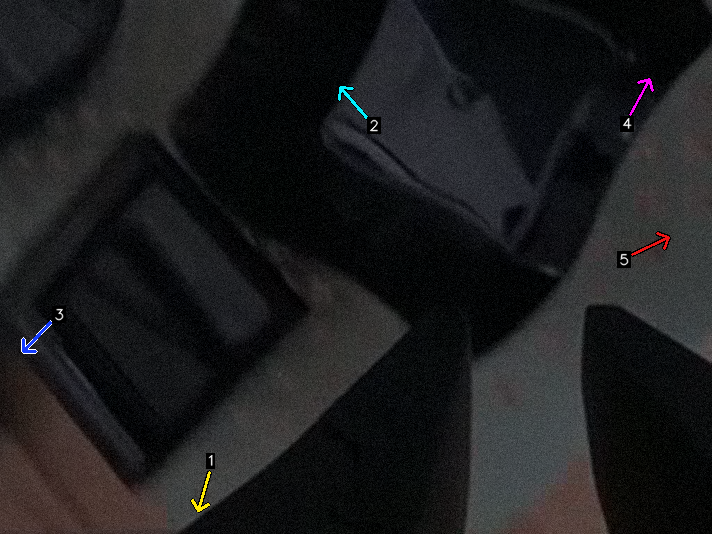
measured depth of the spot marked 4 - 0.181 m
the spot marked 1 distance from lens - 0.242 m
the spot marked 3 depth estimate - 0.235 m
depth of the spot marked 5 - 0.194 m
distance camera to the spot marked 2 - 0.196 m
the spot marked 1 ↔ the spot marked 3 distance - 0.060 m
